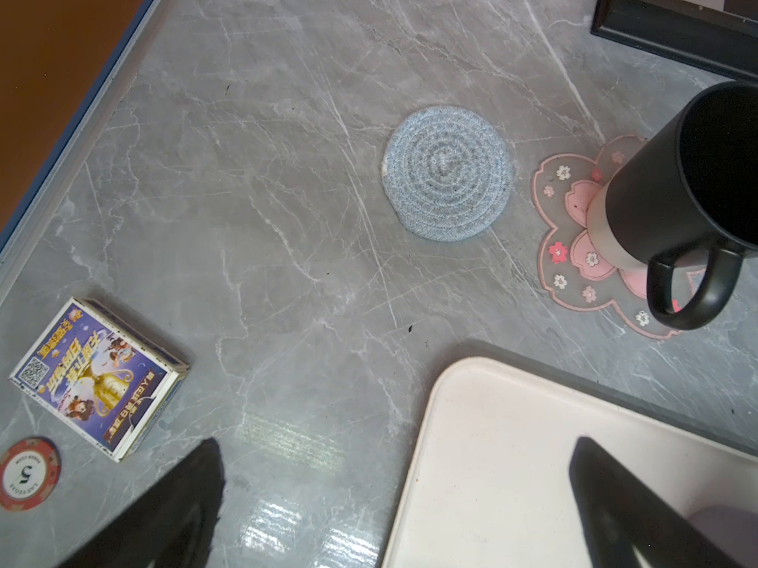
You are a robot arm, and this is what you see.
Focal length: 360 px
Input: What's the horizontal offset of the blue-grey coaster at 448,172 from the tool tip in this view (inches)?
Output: right by 1.7 in
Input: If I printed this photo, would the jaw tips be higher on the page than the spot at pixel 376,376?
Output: no
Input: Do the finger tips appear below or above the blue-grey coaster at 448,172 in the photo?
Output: below
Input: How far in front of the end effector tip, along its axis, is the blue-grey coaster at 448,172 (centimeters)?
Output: 22.0 cm
